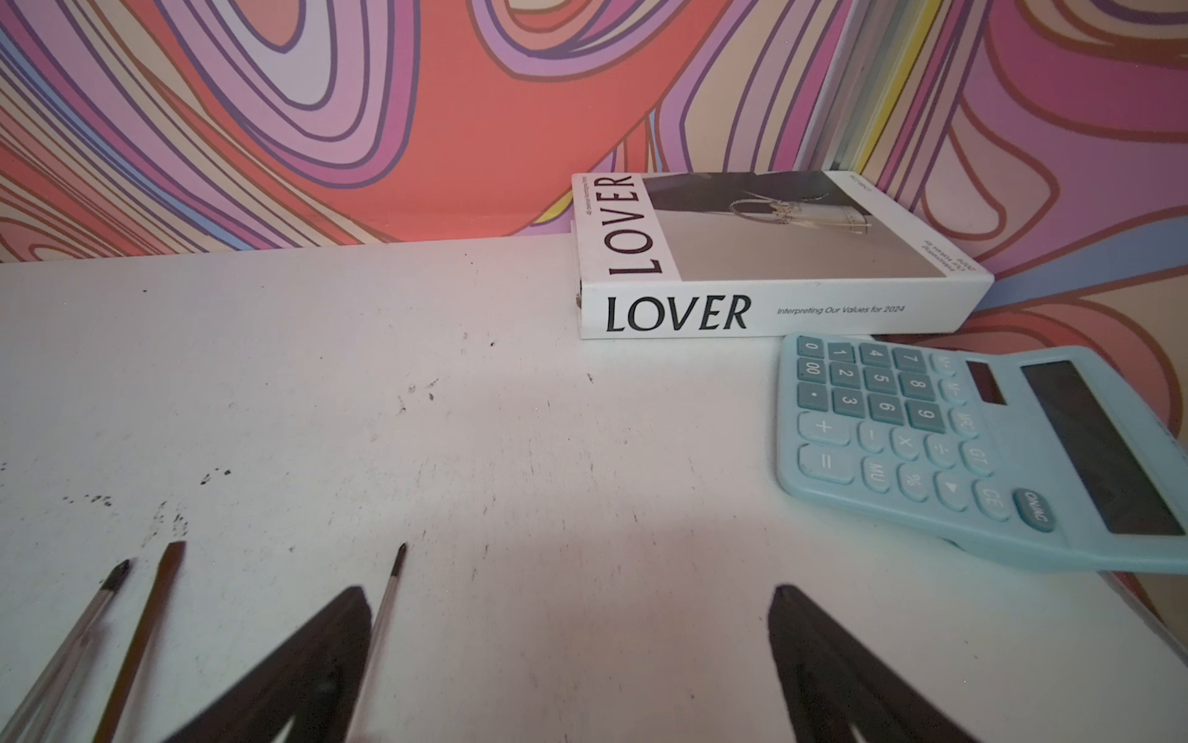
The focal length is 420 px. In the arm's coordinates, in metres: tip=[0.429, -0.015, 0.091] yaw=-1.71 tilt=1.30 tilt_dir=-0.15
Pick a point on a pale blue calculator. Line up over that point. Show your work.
Pale blue calculator: at (1012, 452)
Spot straight below the gripper: (574, 701)
Error right in the picture ≈ 0.204 m
Error up in the picture ≈ 0.086 m
Picture right, in the arm's axes = (cos(yaw), sin(yaw)) = (cos(-1.71), sin(-1.71)) = (-0.139, -0.990)
Picture up, in the arm's axes = (-sin(yaw), cos(yaw)) = (0.990, -0.139)
Move = error right × picture right + error up × picture up = 0.204 × (-0.139, -0.990) + 0.086 × (0.990, -0.139) = (0.057, -0.214) m
Target = tip + move = (0.429, -0.015) + (0.057, -0.214) = (0.486, -0.229) m
Length of the move = √(0.057² + (-0.214)²) = 0.221 m
Lined up already (within 0.02 m)? 0.221 ≥ 0.02, so no
